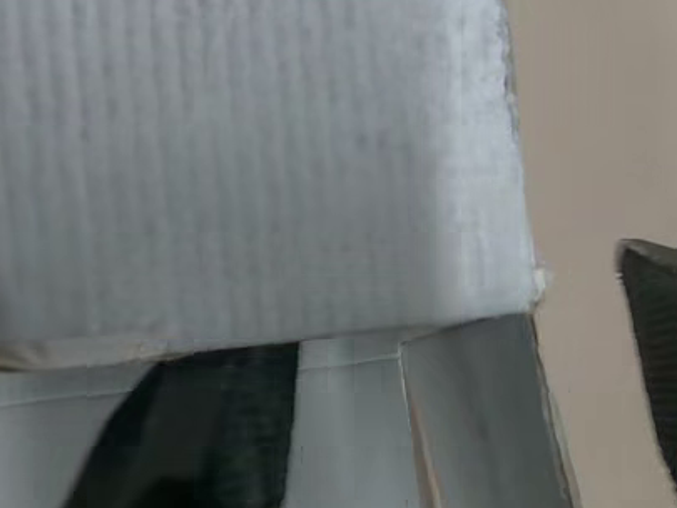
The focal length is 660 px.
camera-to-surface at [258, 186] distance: 6 cm
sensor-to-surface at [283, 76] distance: 6 cm
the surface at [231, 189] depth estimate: 6 cm
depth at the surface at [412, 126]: 6 cm
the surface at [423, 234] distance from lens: 6 cm
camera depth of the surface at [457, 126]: 6 cm
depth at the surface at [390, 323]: 6 cm
